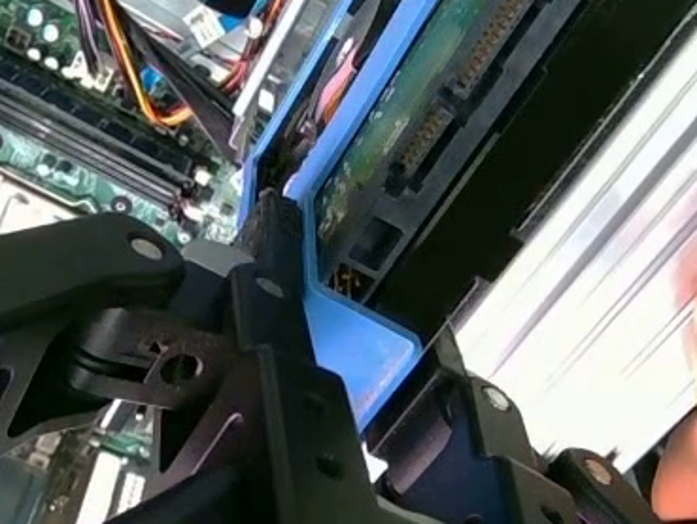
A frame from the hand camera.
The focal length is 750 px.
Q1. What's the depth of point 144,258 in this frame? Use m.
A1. Roughly 0.103m

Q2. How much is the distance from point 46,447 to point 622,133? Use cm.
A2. Roughly 39.1cm

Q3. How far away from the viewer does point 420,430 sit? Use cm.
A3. Roughly 12.8cm

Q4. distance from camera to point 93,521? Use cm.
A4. Roughly 43.8cm

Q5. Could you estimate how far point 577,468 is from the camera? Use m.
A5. Roughly 0.118m

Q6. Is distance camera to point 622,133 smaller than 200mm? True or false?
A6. False

